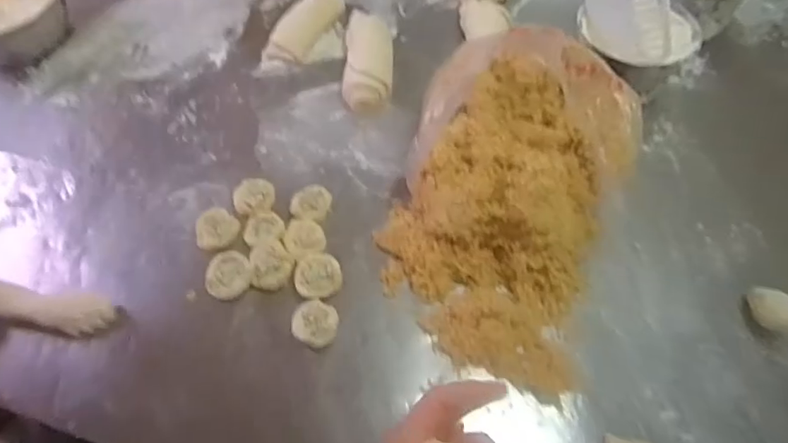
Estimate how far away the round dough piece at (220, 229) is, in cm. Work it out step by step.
Opposite edges: (195, 230), (241, 230)
True size ≈ 5.6 cm
Size in the image = 241 - 195 = 46 px
Focal length ≈ 510 px
Depth = focal length * true size / size in the image = 510 * 5.6 / 46 = 62.1 cm
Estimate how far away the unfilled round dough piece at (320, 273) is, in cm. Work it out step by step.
Opposite edges: (292, 276), (342, 276)
True size ≈ 5.7 cm
Size in the image = 342 - 292 = 50 px
Depth = focal length * true size / size in the image = 510 * 5.7 / 50 = 58.1 cm
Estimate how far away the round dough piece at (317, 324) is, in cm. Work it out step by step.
Opposite edges: (314, 299), (315, 349)
True size ≈ 5.4 cm
Size in the image = sqrt((315 - 314)^2 + (349 - 299)^2) = 50 px
Depth = focal length * true size / size in the image = 510 * 5.4 / 50 = 55.1 cm
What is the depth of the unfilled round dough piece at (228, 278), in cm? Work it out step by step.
Opposite edges: (228, 249), (228, 301)
True size ≈ 5.9 cm
Size in the image = 301 - 249 = 52 px
Depth = focal length * true size / size in the image = 510 * 5.9 / 52 = 57.9 cm
